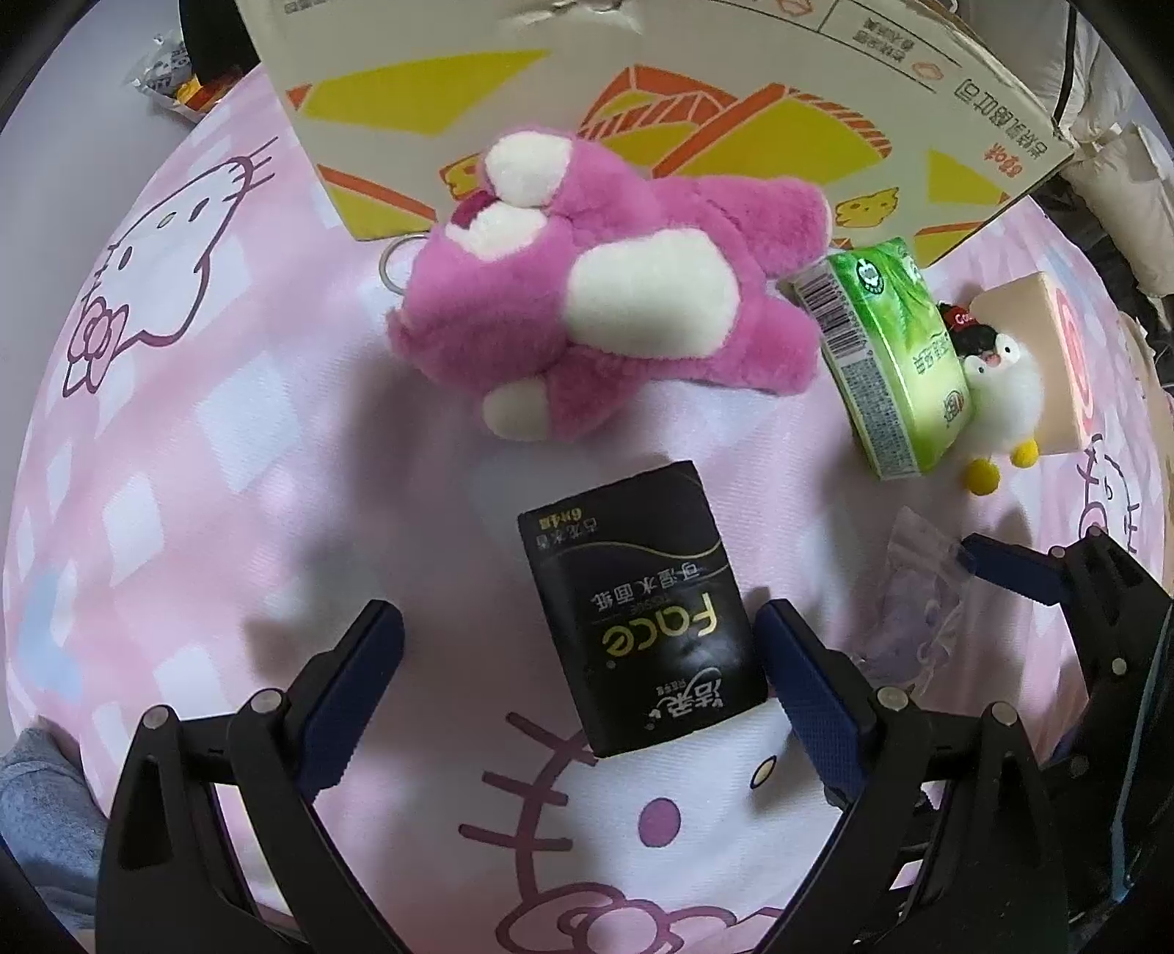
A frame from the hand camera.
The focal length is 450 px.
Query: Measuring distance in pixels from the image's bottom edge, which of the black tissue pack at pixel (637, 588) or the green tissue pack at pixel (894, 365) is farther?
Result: the green tissue pack
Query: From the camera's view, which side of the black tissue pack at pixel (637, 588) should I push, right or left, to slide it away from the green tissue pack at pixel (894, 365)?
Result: right
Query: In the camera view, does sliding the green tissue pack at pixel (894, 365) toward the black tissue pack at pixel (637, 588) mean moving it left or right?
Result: left
